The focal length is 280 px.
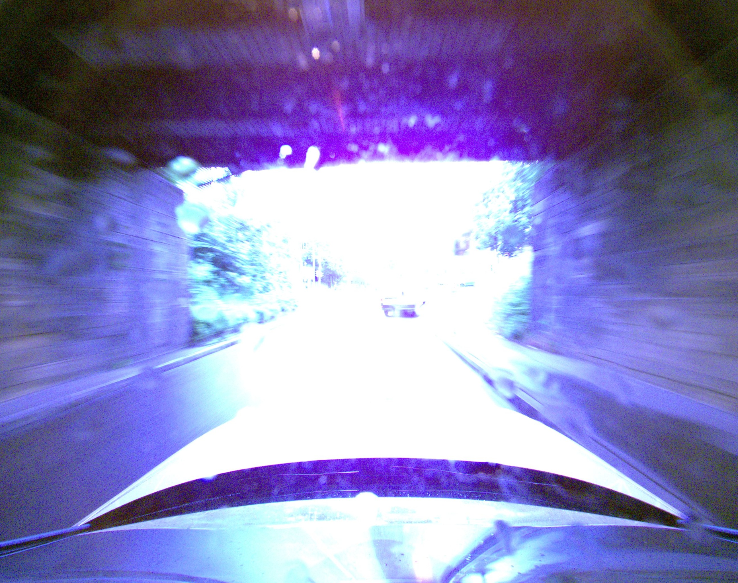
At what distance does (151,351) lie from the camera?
5.87 m

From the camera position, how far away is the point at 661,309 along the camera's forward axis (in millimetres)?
3706

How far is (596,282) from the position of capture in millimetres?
4821

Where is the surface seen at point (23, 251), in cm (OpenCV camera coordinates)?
(-489, -53, 386)

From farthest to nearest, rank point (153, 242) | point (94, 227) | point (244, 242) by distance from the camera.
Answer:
1. point (244, 242)
2. point (153, 242)
3. point (94, 227)

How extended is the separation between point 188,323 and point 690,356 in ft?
30.5

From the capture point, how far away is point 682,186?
3.47 metres

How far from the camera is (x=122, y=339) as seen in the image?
5.22 metres

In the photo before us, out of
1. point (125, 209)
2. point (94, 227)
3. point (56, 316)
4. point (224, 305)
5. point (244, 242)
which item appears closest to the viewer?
point (56, 316)

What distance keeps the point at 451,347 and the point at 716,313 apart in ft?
14.4

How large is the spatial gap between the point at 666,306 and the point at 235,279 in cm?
1173

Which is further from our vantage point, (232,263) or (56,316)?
(232,263)

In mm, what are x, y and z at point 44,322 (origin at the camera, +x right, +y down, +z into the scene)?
(-4808, 470, 4032)

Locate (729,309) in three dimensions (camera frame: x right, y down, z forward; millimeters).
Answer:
(3838, 206, 2982)

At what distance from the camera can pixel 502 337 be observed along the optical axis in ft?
24.8

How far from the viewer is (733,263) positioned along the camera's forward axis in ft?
9.70

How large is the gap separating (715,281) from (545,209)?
3.72 m

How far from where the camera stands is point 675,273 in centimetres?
352

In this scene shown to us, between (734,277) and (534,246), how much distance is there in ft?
13.1

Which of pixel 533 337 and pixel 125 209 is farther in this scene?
pixel 533 337

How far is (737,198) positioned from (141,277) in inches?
361

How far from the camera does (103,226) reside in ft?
16.5

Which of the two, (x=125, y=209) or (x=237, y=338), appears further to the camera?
(x=237, y=338)
